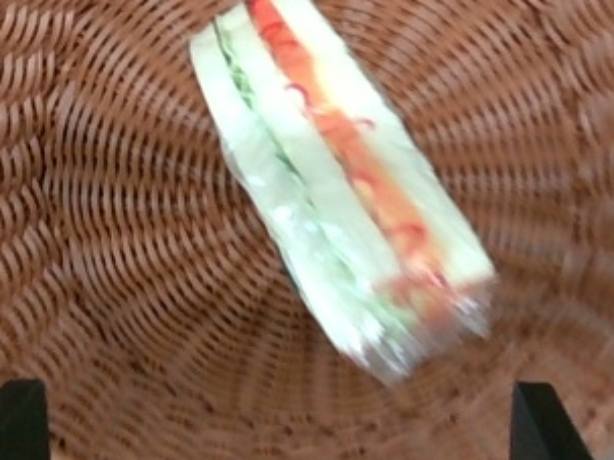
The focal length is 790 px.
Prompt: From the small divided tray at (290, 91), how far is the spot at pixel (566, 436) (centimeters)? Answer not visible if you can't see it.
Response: not visible

